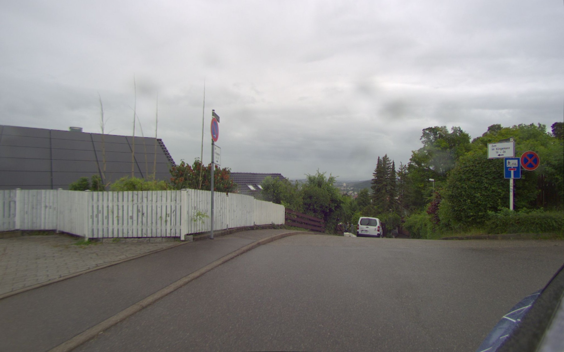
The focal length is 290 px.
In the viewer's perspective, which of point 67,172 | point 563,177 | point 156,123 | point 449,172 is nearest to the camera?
point 156,123

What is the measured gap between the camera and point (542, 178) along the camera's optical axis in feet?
33.4

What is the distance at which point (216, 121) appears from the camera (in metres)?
7.38

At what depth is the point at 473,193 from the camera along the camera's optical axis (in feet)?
32.5

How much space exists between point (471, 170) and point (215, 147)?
29.3 ft

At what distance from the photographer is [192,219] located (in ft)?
21.9

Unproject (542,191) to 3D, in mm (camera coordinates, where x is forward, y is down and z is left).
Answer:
(10235, 636, -9278)

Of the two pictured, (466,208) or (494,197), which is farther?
(466,208)

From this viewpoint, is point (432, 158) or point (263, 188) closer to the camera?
point (263, 188)

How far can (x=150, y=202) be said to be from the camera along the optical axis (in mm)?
6429

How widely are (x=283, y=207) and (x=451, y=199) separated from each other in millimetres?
6958

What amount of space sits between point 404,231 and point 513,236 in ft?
181

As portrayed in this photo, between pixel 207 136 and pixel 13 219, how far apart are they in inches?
208

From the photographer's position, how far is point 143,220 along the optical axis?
6418 millimetres

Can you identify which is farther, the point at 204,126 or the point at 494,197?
the point at 494,197

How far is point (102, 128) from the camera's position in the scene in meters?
6.73

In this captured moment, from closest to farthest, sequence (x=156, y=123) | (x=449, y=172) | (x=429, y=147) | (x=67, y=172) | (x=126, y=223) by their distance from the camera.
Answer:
(x=126, y=223) → (x=156, y=123) → (x=449, y=172) → (x=67, y=172) → (x=429, y=147)

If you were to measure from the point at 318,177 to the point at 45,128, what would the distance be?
16.5 meters

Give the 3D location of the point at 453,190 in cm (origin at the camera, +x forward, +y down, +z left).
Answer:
(1066, 64, -640)

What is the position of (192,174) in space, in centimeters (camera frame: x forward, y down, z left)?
(942, 6, 278)

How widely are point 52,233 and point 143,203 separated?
128 inches

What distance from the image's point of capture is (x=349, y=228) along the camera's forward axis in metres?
29.3

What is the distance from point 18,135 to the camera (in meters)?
13.3
